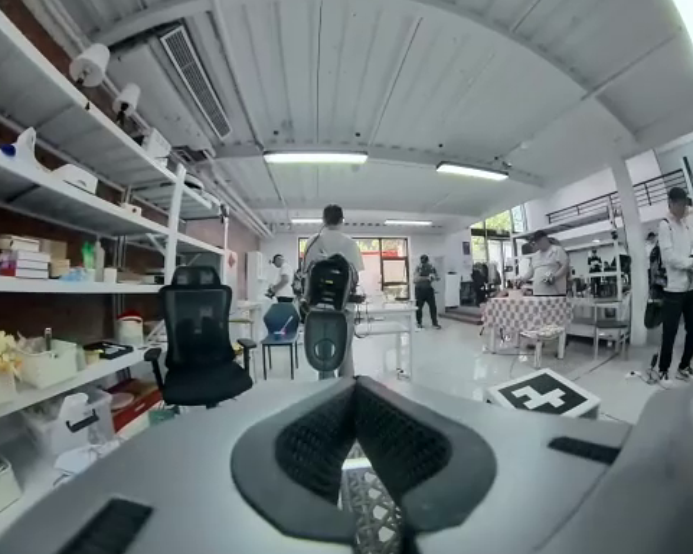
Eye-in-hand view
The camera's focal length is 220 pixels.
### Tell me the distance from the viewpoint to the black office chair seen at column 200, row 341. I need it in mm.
About 1310mm

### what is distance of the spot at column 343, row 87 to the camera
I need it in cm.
About 171.4cm

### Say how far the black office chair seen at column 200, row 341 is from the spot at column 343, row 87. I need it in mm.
About 2534mm

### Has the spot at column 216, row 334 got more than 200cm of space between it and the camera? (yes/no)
No

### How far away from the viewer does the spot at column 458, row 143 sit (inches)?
About 97.9in

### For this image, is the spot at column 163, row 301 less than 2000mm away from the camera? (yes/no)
Yes

